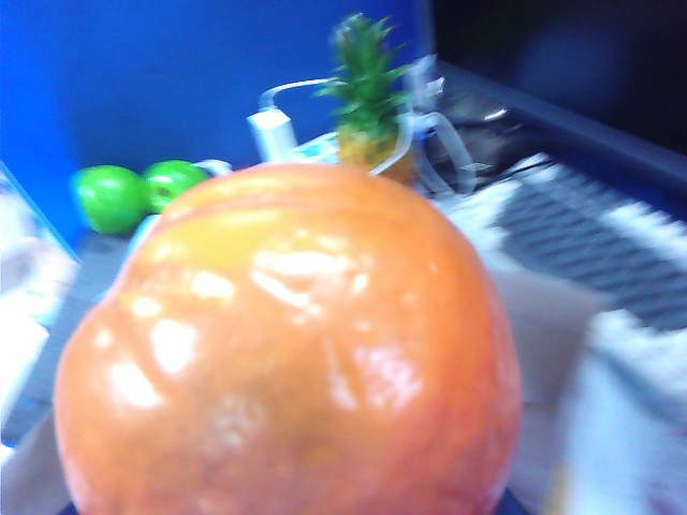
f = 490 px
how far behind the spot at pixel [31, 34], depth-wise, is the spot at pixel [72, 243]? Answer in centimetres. 10.8 centimeters
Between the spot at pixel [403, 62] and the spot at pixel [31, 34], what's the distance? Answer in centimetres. 48.2 centimeters
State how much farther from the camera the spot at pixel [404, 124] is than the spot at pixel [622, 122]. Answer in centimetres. 20.0 centimeters
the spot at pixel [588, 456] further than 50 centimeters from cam nope
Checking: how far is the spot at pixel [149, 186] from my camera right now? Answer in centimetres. 60.2 centimeters
